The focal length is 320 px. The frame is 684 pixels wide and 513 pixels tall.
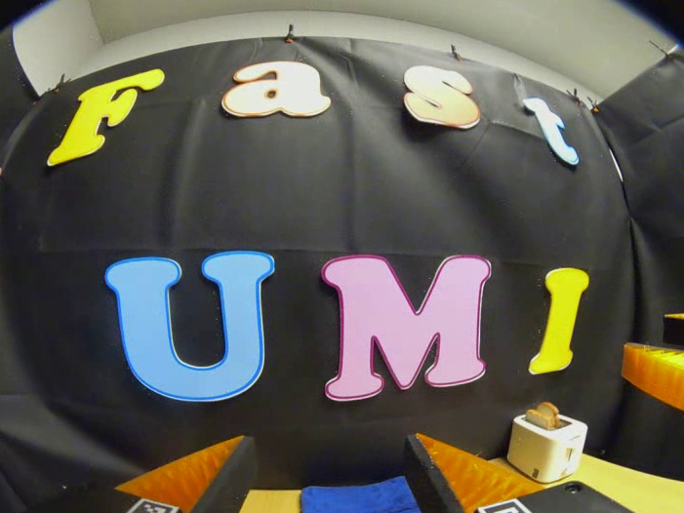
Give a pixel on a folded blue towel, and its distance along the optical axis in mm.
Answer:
(359, 504), 454 mm

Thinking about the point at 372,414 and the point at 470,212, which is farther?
the point at 470,212

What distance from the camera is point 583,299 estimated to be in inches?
23.84

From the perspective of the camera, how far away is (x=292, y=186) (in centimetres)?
57.0

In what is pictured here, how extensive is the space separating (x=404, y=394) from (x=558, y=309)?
434 mm

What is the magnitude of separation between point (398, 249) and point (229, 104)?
522 millimetres

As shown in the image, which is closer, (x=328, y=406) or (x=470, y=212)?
(x=328, y=406)

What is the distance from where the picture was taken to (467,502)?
0.205 ft

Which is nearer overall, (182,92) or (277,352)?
(277,352)

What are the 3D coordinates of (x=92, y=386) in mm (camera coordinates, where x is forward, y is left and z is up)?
(423, 512, -282)

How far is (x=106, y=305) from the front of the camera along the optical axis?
44.7 cm

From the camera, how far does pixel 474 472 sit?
0.09 m

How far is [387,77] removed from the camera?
25.60 inches

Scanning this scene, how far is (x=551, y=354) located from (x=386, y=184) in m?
0.59

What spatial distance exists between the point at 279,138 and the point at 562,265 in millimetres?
714

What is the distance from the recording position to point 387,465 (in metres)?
0.54

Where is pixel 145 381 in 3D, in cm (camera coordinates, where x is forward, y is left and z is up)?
(43.7, 35.9, -24.9)

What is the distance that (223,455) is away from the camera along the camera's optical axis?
0.10 metres

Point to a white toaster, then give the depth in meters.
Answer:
(547, 446), 0.426 meters
